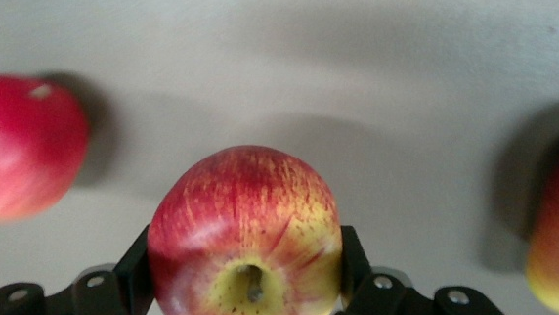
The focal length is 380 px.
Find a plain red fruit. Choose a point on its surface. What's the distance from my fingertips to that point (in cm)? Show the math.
Where the fingertips would meet: at (250, 253), depth ≈ 16.4 cm
Plain red fruit: at (16, 148), depth ≈ 18.0 cm
Ahead = object depth − fingertip depth = 18.0 − 16.4 = 1.6 cm
Right of the fingertips ≈ -11.3 cm
Down from the fingertips ≈ -4.4 cm
Straight-line distance = √(ahead² + right² + down²) = √(1.6² + (-11.3)² + (-4.4)²) = 12.2 cm
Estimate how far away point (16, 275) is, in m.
0.28
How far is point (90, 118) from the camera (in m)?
0.24
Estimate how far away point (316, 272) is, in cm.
12.6
